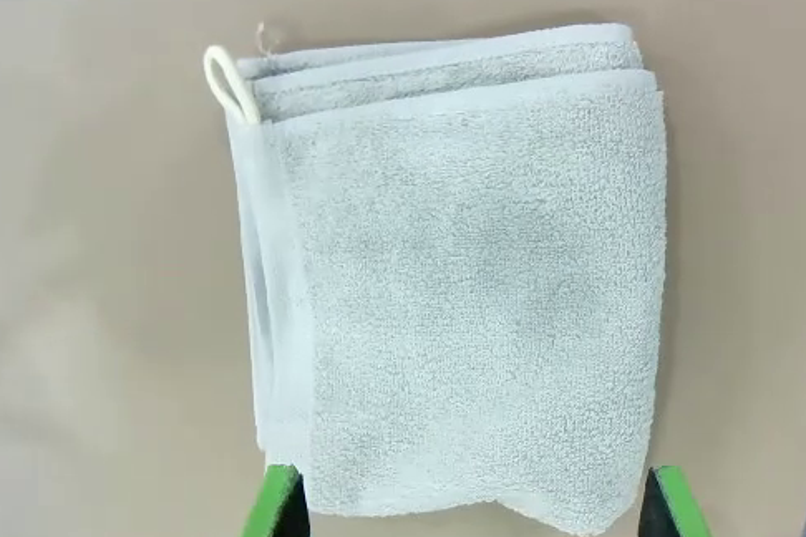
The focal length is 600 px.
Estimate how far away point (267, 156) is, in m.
0.224
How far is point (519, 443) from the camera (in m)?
0.211
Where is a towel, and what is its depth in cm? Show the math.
Pixel: (461, 277)
Edge pixels: (431, 42), (459, 505)
Size in the image = sqrt((459 - 431)^2 + (505 - 42)^2) = 464 px
Real size: about 17.5 cm
Depth = focal length * real size / size in the image = 600 * 17.5 / 464 = 22.6 cm
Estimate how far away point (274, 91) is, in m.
0.223
